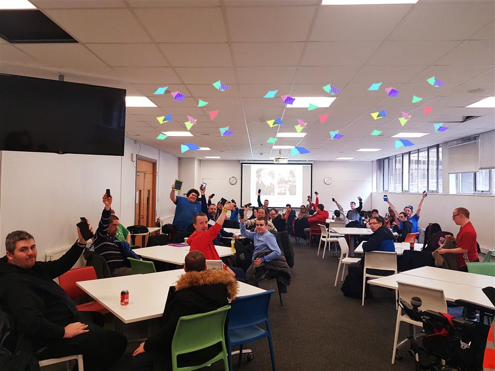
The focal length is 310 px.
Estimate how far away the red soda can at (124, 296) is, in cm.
249.0
